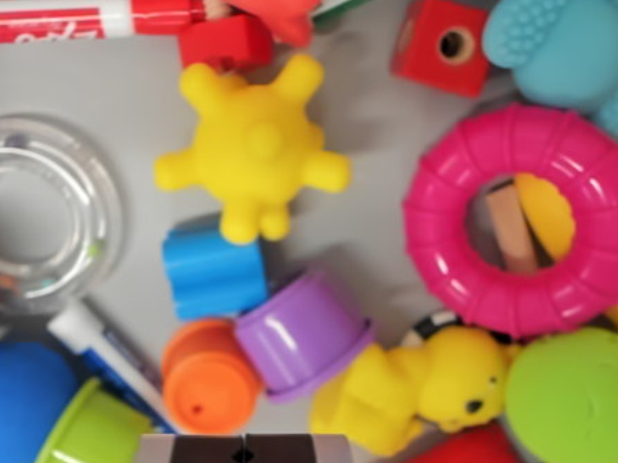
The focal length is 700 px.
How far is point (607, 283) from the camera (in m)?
0.272
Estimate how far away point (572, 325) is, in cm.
28.6
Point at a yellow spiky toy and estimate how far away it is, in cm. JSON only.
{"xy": [255, 151], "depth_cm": 25.5}
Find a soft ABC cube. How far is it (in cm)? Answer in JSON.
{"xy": [437, 54], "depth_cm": 27.0}
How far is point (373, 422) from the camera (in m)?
0.316
